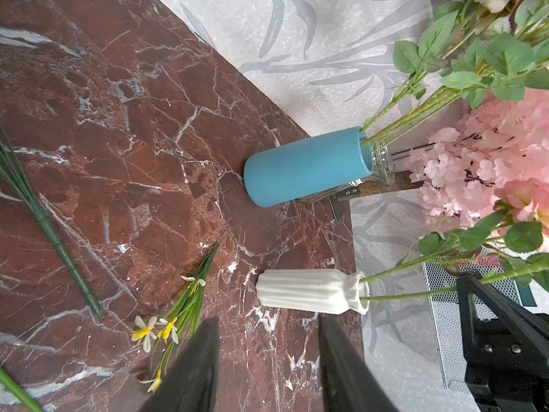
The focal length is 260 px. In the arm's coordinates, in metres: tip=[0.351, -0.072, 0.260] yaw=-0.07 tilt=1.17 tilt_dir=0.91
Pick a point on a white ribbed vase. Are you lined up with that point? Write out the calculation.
White ribbed vase: at (315, 290)
Going straight down, the gripper lands at: (54, 313)
Offset right in the image ≈ 0.272 m
Offset up in the image ≈ 0.023 m
Image right, in the arm's axes = (cos(yaw), sin(yaw)) = (cos(-0.07), sin(-0.07)) = (0.998, -0.070)
Image up, in the arm's axes = (-sin(yaw), cos(yaw)) = (0.070, 0.998)
Move = offset right · image right + offset up · image up = 0.272 · (0.998, -0.070) + 0.023 · (0.070, 0.998) = (0.273, 0.004) m
Target = tip + move = (0.351, -0.072) + (0.273, 0.004) = (0.624, -0.068) m
Distance to move = √(0.273² + 0.004²) = 0.273 m
Lined up (within 0.02 m)? 0.273 ≥ 0.02, so no
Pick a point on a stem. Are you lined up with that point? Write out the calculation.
Stem: at (19, 391)
Going straight down, the gripper lands at: (54, 313)
Offset right in the image ≈ -0.009 m
Offset up in the image ≈ -0.053 m
Image right, in the arm's axes = (cos(yaw), sin(yaw)) = (cos(-0.07), sin(-0.07)) = (0.998, -0.070)
Image up, in the arm's axes = (-sin(yaw), cos(yaw)) = (0.070, 0.998)
Move = offset right · image right + offset up · image up = -0.009 · (0.998, -0.070) + (-0.053) · (0.070, 0.998) = (-0.013, -0.052) m
Target = tip + move = (0.351, -0.072) + (-0.013, -0.052) = (0.338, -0.124) m
Distance to move = √((-0.013)² + (-0.052)²) = 0.054 m
Lined up (within 0.02 m)? 0.054 ≥ 0.02, so no
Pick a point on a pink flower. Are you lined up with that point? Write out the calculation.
Pink flower: at (540, 202)
Going straight down, the gripper lands at: (54, 313)
Offset right in the image ≈ 0.277 m
Offset up in the image ≈ 0.096 m
Image right, in the arm's axes = (cos(yaw), sin(yaw)) = (cos(-0.07), sin(-0.07)) = (0.998, -0.070)
Image up, in the arm's axes = (-sin(yaw), cos(yaw)) = (0.070, 0.998)
Move = offset right · image right + offset up · image up = 0.277 · (0.998, -0.070) + 0.096 · (0.070, 0.998) = (0.283, 0.076) m
Target = tip + move = (0.351, -0.072) + (0.283, 0.076) = (0.634, 0.004) m
Distance to move = √(0.283² + 0.076²) = 0.293 m
Lined up (within 0.02 m)? 0.293 ≥ 0.02, so no
